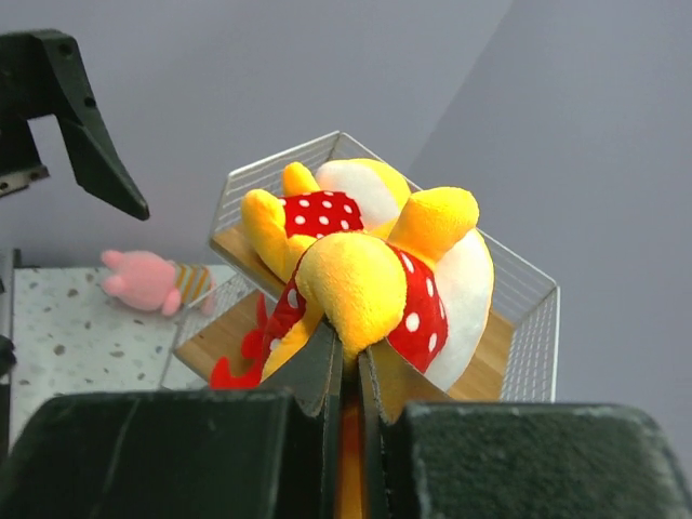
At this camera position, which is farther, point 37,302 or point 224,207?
point 37,302

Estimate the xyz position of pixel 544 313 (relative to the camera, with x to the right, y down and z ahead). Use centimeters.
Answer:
(20.3, 5.0, 45.4)

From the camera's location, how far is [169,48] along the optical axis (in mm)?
594

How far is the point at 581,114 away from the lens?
27.94 inches

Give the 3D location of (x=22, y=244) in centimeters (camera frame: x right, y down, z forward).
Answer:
(-57.5, -3.7, 72.7)

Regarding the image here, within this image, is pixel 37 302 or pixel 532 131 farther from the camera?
pixel 532 131

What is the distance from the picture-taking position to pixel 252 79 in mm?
680

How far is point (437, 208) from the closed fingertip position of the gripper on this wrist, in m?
0.06

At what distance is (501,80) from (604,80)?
19.4cm

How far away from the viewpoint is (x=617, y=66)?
0.67 metres

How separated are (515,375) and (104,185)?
15.04 inches

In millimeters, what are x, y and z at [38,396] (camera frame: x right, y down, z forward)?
(-450, 185, 597)

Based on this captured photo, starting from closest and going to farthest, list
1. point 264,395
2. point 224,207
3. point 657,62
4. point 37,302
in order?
point 264,395 → point 224,207 → point 657,62 → point 37,302

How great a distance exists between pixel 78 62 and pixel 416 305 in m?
0.28

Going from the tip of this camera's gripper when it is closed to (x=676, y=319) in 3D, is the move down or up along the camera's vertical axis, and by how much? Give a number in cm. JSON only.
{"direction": "down", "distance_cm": 5.8}

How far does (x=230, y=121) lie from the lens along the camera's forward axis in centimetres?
71.7

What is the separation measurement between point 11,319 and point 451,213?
75.4 cm

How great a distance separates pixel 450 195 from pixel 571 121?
2.196 feet

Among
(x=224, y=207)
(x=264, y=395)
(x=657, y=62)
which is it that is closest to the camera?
(x=264, y=395)

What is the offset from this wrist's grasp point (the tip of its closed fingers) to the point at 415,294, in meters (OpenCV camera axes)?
(0.023, -0.008, 0.002)

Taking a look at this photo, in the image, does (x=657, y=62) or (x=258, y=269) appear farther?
(x=657, y=62)

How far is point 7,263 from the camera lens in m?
0.71

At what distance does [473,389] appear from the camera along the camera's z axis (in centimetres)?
38.6

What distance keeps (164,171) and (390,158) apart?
47.4 cm

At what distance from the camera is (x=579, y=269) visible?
710 mm

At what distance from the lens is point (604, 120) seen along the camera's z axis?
68.2cm

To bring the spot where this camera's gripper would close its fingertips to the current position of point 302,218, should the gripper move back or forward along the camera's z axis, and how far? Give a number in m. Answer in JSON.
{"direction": "forward", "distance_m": 0.201}
